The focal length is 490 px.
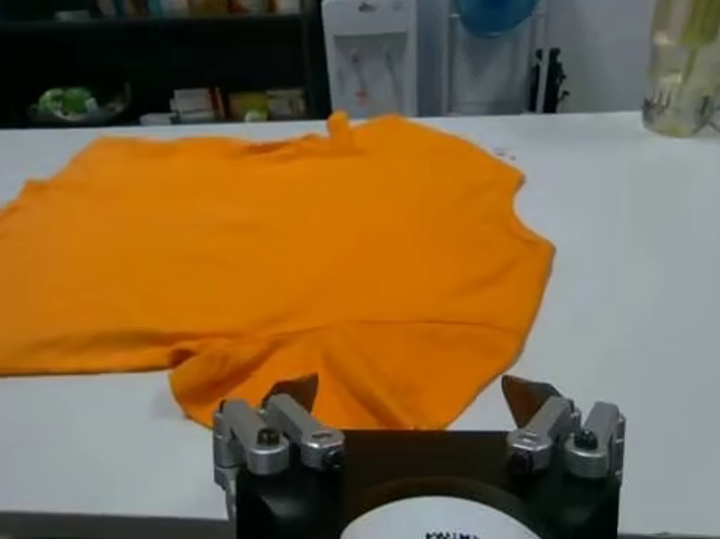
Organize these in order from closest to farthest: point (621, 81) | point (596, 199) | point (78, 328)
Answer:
1. point (78, 328)
2. point (596, 199)
3. point (621, 81)

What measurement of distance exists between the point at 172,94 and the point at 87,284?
6.224 feet

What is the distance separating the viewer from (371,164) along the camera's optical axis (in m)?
0.560

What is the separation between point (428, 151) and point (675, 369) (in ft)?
1.256

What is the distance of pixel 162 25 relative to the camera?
1729 millimetres

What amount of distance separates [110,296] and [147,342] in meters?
0.074

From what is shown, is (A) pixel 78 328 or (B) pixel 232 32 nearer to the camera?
(A) pixel 78 328

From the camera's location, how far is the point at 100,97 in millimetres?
1989

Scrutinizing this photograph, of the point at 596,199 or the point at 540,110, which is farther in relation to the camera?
the point at 540,110

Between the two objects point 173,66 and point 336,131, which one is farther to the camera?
point 173,66

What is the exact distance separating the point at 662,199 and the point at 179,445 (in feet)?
1.490

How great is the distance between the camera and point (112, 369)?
0.311 m

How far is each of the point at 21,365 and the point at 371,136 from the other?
45.2 centimetres

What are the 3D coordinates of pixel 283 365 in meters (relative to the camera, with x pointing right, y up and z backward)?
(-0.046, -0.059, -0.299)

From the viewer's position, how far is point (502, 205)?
0.453 m

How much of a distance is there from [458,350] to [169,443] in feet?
0.559

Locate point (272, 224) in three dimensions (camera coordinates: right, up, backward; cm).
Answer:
(-8.1, 4.1, -45.7)

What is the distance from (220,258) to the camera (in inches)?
16.24

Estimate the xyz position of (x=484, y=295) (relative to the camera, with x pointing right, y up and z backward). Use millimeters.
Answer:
(89, -18, -342)

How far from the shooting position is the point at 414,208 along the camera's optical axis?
1.520 feet

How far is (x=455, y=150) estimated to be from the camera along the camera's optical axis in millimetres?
578

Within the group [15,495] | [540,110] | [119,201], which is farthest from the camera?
[540,110]

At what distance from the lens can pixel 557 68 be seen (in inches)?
69.81
